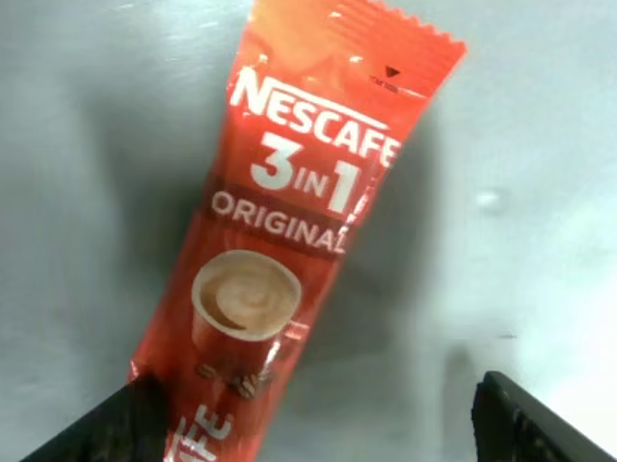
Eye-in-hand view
Q: what depth is the spot at (369, 387) at
Report lengths in mm.
A: 110 mm
Q: For my depth test, please say which of the spot at (459, 316) and the spot at (117, 425) is the farther object.
A: the spot at (459, 316)
Q: What's the depth to the spot at (307, 186)? Report lengths in mm.
A: 87 mm
Q: How far back from the lens is the spot at (50, 419)? Report lengths in mm.
A: 97 mm
Q: how far is the spot at (117, 425) from the spot at (78, 322) in real life
Report lengths in mm.
A: 27 mm
